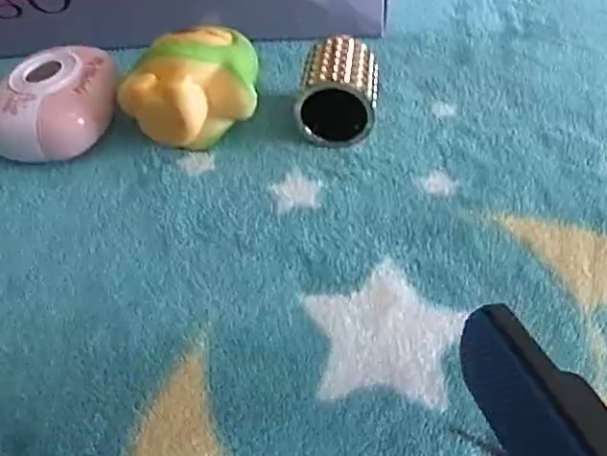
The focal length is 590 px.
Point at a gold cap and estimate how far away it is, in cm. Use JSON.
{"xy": [337, 92], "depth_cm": 17.8}
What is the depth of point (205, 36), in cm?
18.2
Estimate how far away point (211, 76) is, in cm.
17.2
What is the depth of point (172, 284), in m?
0.150
